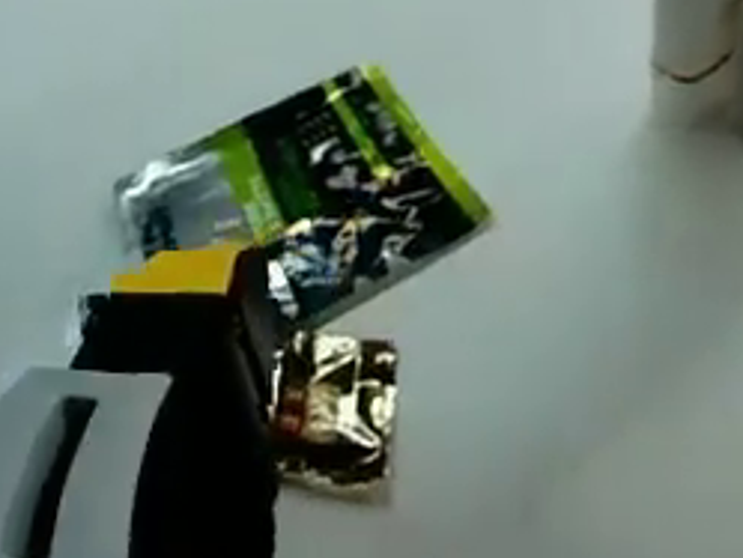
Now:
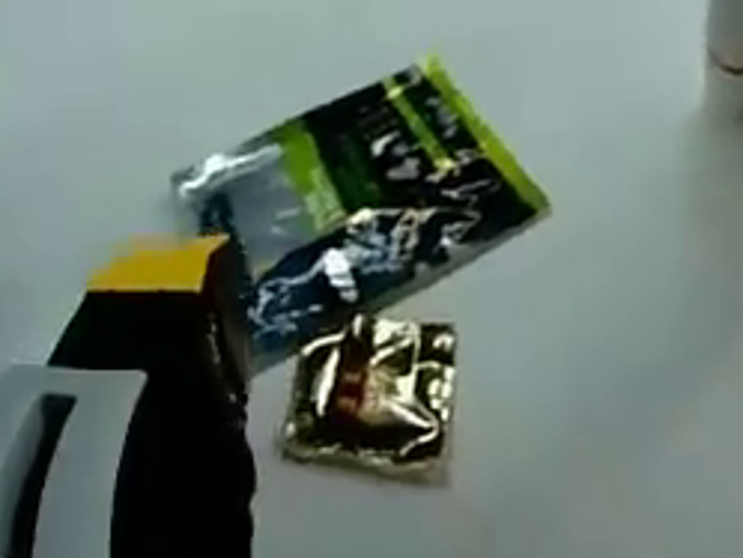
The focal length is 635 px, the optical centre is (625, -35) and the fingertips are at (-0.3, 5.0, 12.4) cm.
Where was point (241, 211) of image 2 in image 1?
[181, 222]
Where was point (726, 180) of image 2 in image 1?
[675, 193]
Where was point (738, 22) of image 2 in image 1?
[686, 30]
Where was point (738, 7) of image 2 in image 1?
[686, 15]
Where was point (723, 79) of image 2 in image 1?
[672, 87]
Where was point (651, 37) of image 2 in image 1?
[596, 46]
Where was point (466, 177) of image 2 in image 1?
[406, 187]
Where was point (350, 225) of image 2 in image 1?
[289, 236]
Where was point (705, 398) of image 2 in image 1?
[654, 418]
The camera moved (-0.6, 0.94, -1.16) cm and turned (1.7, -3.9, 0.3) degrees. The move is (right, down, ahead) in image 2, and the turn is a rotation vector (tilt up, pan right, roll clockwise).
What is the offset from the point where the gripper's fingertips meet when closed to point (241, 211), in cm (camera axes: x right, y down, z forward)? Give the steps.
In image 1: (181, 222)
Lens distortion: too large to triangulate
Estimated depth ≈ 23.3 cm
Right of the camera ≈ -17.4 cm
Down from the camera ≈ 11.2 cm
From the fingertips = (right, down, depth) - fingertips = (-17.4, 11.2, 23.3) - (-0.3, 5.0, 12.4) = (-17.1, 6.2, 10.9) cm
Between the fingers? no
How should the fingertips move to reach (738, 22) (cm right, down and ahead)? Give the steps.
In image 1: (686, 30)
Lens distortion: small
Without the rotation = (686, 30) rotated by (-1.7, 3.9, -0.3) degrees = (731, 49)
Parallax in y = 49 - 22 = 27 px
Pixels from centre = 49 - (-35) = 84 px
Depth = (focal length · move down - pixels from centre · move ahead) / parallax = (635 · 0.94 - 84 · (-1.16)) / 27 = (596.9 - (-97.44)) / 27 = 694.34 / 27 = 25.7 cm
Right of the camera ≈ 4.7 cm
Down from the camera ≈ 2.4 cm
From the fingertips = (right, down, depth) - fingertips = (4.7, 2.4, 25.7) - (-0.3, 5.0, 12.4) = (5.0, -2.6, 13.3) cm
Between the fingers? no
